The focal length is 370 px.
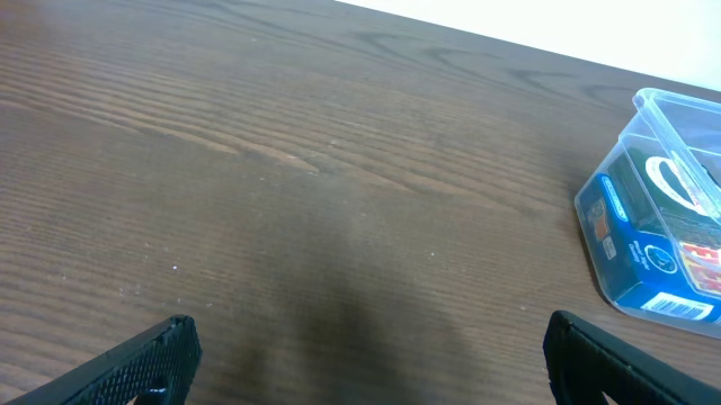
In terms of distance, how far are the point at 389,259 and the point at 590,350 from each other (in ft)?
0.542

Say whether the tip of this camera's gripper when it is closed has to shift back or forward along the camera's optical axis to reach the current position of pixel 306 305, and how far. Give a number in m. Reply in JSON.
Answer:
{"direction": "forward", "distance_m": 0.111}

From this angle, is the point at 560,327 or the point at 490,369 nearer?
the point at 560,327

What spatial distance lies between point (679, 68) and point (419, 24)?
0.376 m

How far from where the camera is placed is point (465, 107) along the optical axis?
37.6cm

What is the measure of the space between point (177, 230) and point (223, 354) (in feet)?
0.280

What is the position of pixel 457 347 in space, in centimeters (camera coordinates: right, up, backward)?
(5.3, -8.1, -20.5)

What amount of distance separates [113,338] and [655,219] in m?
0.319

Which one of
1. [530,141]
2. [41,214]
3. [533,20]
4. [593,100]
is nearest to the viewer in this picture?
[41,214]

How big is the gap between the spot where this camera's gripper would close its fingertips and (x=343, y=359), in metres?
0.107

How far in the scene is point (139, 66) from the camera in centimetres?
32.8

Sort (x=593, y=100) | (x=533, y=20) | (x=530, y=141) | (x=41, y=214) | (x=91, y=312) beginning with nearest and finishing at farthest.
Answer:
(x=91, y=312) → (x=41, y=214) → (x=530, y=141) → (x=593, y=100) → (x=533, y=20)

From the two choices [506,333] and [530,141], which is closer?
[506,333]

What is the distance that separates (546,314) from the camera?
230 millimetres

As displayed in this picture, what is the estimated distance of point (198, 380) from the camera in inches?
6.77

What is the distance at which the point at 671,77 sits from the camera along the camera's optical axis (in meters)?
0.524

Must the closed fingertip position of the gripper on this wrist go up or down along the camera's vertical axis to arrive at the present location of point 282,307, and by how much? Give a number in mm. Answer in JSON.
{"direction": "down", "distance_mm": 24}

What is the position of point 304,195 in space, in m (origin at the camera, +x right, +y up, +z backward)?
(-0.042, 0.006, -0.261)

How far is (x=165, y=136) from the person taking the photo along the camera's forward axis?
0.275 m

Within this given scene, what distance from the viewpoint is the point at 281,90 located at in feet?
1.116

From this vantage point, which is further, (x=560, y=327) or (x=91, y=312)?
(x=91, y=312)

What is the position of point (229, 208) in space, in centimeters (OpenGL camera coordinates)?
(-8.9, -0.4, -24.1)

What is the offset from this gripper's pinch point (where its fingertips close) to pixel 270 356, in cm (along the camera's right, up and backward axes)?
(-4.6, -4.4, -9.0)

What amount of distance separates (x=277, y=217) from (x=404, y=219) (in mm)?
88

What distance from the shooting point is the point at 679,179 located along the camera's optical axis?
238 mm

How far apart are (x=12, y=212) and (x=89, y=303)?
0.084 metres

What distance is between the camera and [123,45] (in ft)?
1.138
